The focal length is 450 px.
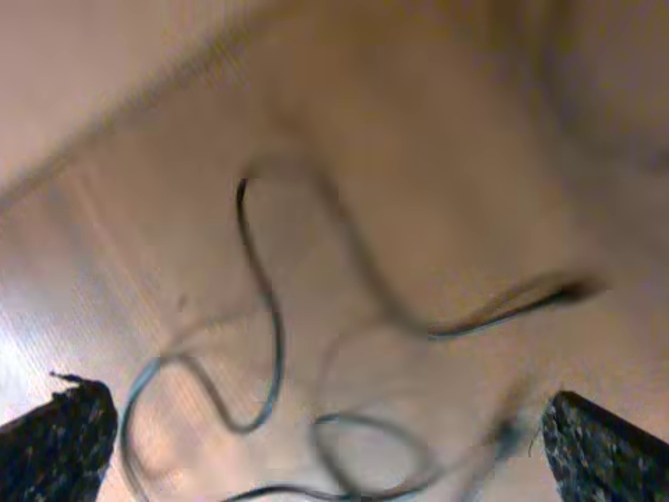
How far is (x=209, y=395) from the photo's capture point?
0.239 m

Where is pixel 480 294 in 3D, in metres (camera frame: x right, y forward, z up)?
(0.070, 0.218, -0.021)

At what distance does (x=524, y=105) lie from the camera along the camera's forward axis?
0.208m

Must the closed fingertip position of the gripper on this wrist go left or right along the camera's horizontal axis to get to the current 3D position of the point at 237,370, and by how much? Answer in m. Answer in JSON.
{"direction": "left", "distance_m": 0.051}

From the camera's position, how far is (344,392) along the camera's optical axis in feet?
0.755

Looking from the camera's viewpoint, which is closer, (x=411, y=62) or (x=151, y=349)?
(x=411, y=62)

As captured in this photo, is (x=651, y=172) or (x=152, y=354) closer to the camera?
(x=651, y=172)

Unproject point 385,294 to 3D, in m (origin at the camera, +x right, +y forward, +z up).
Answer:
(0.025, 0.223, -0.022)

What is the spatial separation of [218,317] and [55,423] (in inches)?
6.32

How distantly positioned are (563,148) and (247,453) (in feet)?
0.721

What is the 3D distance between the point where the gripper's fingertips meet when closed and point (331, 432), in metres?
0.150

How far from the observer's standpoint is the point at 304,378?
23.2 centimetres

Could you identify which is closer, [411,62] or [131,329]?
[411,62]

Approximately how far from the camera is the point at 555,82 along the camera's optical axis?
20.5 cm

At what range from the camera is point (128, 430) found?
246 millimetres

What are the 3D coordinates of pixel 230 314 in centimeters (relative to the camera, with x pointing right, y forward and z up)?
(-5.3, 23.3, -3.3)

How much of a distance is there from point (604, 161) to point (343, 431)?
18.2 centimetres

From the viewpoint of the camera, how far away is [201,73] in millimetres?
222

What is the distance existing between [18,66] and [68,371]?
16.1 cm

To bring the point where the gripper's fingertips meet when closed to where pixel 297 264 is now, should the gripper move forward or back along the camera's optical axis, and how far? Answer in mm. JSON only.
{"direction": "forward", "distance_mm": 132}

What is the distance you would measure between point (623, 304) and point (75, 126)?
0.928 ft

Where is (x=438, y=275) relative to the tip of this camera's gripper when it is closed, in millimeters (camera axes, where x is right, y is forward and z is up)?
(50, 124, 22)

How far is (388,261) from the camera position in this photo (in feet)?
0.726

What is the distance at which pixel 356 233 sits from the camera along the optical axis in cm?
22.2

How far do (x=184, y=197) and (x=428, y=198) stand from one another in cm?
12.2
